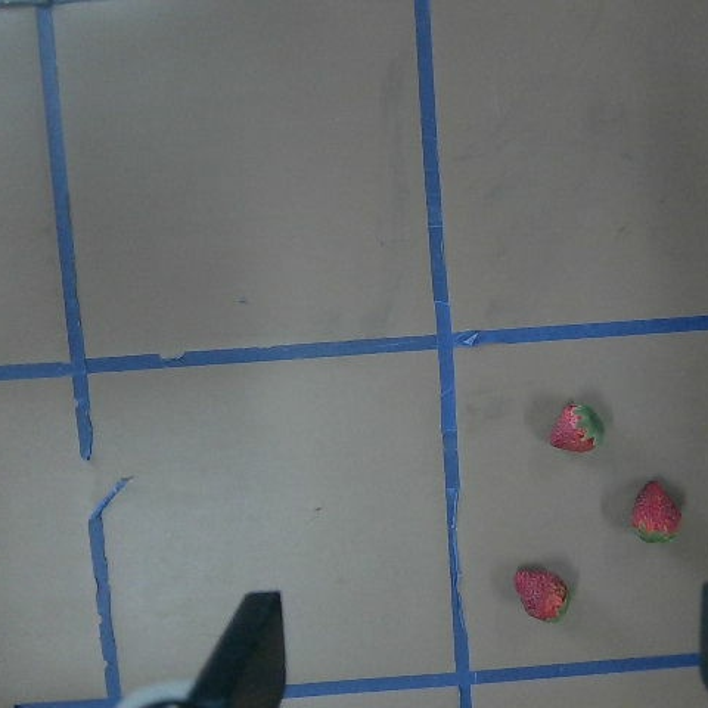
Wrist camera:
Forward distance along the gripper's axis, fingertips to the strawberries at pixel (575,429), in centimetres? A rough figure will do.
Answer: 28
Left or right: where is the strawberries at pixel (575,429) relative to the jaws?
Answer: right
